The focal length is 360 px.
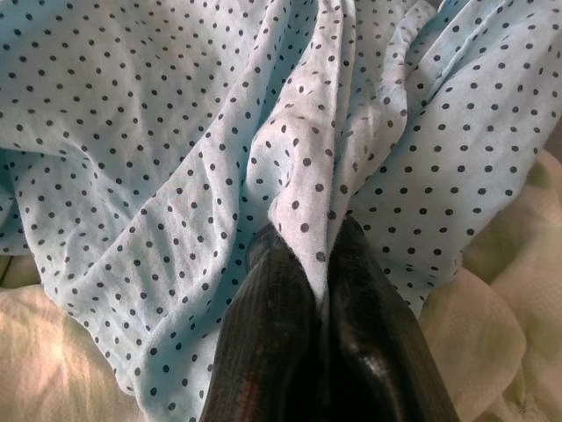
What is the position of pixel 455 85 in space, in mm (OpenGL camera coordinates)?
(53, 37, -105)

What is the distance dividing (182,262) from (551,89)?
0.108 m

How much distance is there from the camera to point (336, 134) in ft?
0.264

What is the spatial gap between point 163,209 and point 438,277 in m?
0.082

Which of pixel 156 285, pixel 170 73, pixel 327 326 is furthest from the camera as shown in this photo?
pixel 170 73

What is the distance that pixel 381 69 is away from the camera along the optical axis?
103 millimetres

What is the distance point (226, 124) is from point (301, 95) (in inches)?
0.85

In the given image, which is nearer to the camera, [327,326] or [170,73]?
[327,326]

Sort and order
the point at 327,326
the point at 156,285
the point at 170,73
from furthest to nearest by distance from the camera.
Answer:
the point at 170,73, the point at 156,285, the point at 327,326

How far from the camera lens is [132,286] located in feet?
0.310

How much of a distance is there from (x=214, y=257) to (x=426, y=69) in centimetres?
8.6

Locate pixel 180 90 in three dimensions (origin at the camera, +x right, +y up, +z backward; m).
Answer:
(-0.034, 0.041, -0.123)

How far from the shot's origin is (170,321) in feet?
0.295

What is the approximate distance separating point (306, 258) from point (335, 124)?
0.103ft

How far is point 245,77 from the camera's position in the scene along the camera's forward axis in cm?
10.6

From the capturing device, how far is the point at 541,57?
100 mm

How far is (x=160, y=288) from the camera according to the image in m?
0.091

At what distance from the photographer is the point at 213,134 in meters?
0.095

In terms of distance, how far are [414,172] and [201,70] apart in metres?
0.080

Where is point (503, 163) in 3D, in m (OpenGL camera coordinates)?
(0.062, 0.013, -0.098)

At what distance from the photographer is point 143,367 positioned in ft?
0.285

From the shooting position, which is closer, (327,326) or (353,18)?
(327,326)

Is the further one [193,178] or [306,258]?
[193,178]
